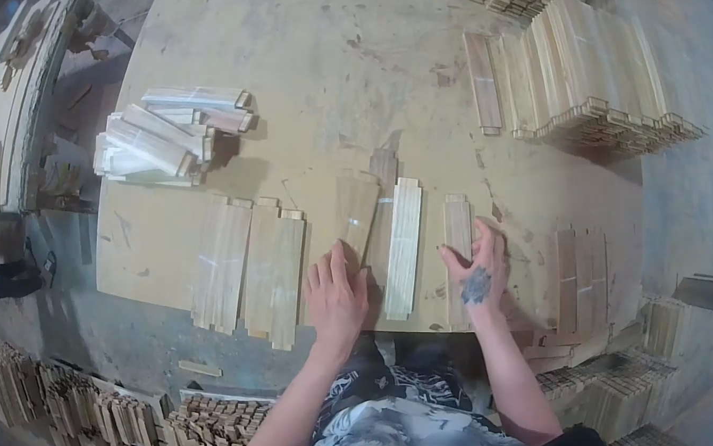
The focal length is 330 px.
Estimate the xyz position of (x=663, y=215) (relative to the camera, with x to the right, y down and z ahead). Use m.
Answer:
(2.027, -0.068, 1.447)

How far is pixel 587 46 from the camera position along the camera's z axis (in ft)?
1.250

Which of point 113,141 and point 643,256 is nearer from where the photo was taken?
point 113,141

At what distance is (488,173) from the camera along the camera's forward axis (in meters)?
0.566

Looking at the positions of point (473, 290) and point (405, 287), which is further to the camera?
point (405, 287)

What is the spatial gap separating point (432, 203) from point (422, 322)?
0.687ft

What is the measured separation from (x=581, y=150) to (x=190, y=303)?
841mm

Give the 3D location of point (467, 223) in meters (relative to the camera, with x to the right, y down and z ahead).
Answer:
(0.197, 0.000, 0.556)

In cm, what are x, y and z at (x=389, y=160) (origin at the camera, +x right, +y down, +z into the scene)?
(5.7, -10.9, 55.8)

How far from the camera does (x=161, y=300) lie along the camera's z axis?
1.756ft

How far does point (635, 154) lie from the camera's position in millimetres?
570

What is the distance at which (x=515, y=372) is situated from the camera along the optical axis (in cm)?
38.6

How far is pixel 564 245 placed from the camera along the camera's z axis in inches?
21.97

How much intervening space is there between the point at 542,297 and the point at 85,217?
1958 millimetres

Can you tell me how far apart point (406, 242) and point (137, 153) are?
50.2cm

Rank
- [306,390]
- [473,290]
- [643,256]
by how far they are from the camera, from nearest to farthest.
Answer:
1. [306,390]
2. [473,290]
3. [643,256]

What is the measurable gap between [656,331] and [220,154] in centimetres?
182.0

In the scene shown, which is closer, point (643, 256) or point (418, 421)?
point (418, 421)

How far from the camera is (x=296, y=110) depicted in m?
0.562

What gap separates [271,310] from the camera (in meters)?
0.538

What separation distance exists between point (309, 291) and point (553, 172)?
1.695ft

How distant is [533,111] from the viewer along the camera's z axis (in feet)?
1.817

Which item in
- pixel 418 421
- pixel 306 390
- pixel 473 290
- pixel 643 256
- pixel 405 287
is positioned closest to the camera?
pixel 418 421
